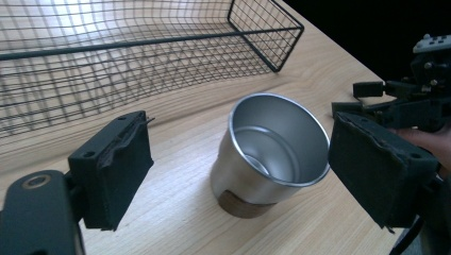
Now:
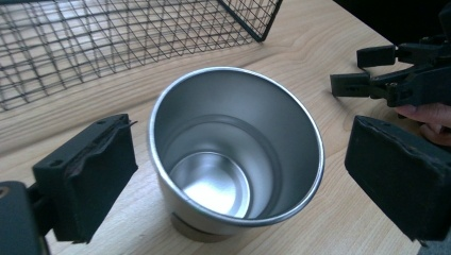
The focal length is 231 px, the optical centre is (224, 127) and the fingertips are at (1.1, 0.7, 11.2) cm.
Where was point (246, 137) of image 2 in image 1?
[273, 142]
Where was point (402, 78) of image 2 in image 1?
[386, 107]
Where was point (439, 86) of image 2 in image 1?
[413, 115]
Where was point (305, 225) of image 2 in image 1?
[313, 213]
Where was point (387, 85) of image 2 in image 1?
[375, 112]
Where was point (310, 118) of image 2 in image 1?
[322, 128]
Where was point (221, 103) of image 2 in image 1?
[259, 116]
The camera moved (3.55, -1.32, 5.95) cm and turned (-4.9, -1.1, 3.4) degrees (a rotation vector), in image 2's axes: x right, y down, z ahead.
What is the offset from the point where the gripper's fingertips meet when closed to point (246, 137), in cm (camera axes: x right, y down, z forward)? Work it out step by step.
Same point in image 1: (273, 142)
Lens distortion: small
Corrected for the turn = (273, 142) rotated by (4.9, 1.1, -3.4) degrees = (278, 119)
Disparity in x = 278 − 246 = 32 px
Pixels from centre = 278 − 224 = 54 px
Depth = (focal length × move right − pixels from centre × move ahead) ÷ disparity = (231 × 3.55 − 54 × 5.95) ÷ 32 = (820.05 − 321.3) ÷ 32 = 498.75 ÷ 32 = 15.6 cm
Right of the camera = (x − centre x) × depth ÷ focal length = (246 − 224) × 15.6 ÷ 231 = 1.5 cm
Down from the camera = (y − centre y) × depth ÷ focal length = (137 − 127) × 15.6 ÷ 231 = 0.7 cm
From the fingertips = (right, down, depth) − fingertips = (1.5, 0.7, 15.6) − (1.1, 0.7, 11.2) = (0.4, 0.0, 4.4) cm
Between the fingers? no
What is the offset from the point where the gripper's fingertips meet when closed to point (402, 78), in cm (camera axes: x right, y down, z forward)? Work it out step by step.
Same point in image 1: (386, 107)
Lens distortion: small
Corrected for the turn = (386, 107) rotated by (4.9, 1.1, -3.4) degrees = (393, 76)
Disparity in x = 393 − 402 = -9 px, too small to triangulate
Depth ≈ 20.6 cm
Right of the camera ≈ 16.1 cm
Down from the camera ≈ -4.4 cm
From the fingertips = (right, down, depth) − fingertips = (16.1, -4.4, 20.6) − (1.1, 0.7, 11.2) = (15.0, -5.1, 9.4) cm
Between the fingers? no
